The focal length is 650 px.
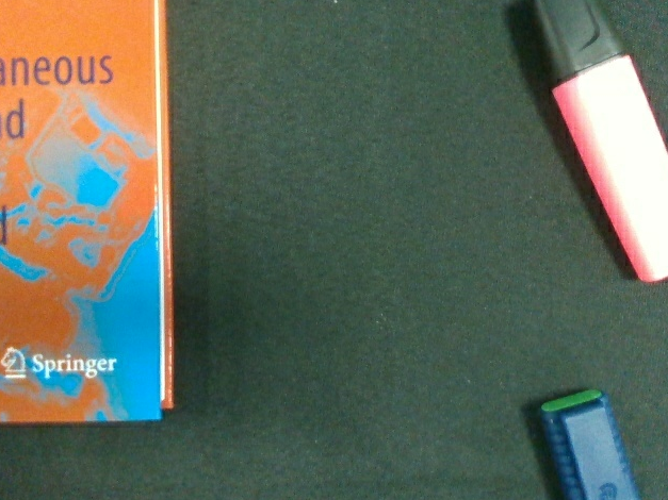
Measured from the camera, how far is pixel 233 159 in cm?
23.1

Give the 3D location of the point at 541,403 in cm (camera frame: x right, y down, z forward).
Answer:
(7.3, 5.4, 23.0)

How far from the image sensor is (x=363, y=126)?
23.1cm

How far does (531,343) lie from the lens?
0.230m

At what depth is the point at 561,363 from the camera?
0.230 metres

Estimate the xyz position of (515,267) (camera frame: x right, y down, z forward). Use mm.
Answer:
(64, 6, 230)

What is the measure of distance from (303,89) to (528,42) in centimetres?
8.2

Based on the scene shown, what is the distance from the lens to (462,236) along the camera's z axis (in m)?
0.230

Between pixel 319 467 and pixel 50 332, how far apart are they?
102 millimetres

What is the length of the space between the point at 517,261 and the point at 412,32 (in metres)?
0.089

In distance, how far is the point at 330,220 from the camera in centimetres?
23.1

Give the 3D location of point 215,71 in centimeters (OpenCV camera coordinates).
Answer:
(-4.2, -6.4, 23.2)

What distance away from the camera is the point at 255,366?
231 mm

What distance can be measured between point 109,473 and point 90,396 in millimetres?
34

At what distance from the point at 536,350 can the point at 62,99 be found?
183 millimetres

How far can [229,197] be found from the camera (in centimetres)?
23.1

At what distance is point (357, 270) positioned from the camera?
23.1cm

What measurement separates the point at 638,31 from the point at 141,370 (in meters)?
0.208
